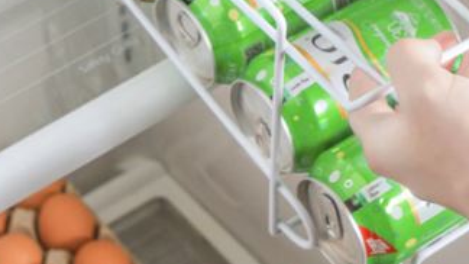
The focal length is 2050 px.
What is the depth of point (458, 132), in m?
0.891
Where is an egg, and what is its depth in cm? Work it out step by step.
Position in the image: (65, 222)
Endpoints: (39, 212), (93, 232)
Span in the image = sqrt((93 - 39)^2 + (232 - 212)^2) = 58 px
Real span ≈ 3.6 cm
Depth = focal length * real span / span in the image = 2050 * 3.6 / 58 = 127.2 cm
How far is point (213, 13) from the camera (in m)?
1.023
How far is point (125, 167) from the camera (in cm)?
136.8
